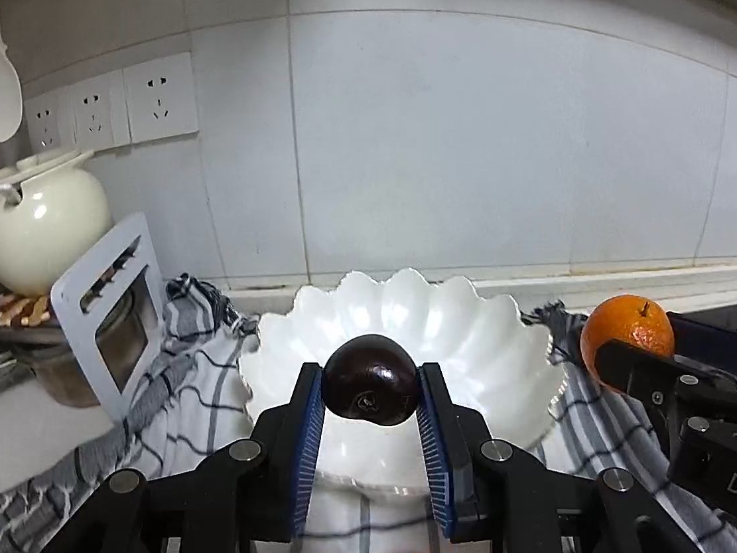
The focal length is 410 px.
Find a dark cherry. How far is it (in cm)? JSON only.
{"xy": [372, 383], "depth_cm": 10.8}
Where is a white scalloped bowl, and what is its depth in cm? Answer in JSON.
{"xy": [493, 359], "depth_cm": 40.1}
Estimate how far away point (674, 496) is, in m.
0.214
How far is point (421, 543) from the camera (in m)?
0.250
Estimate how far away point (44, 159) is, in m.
0.307
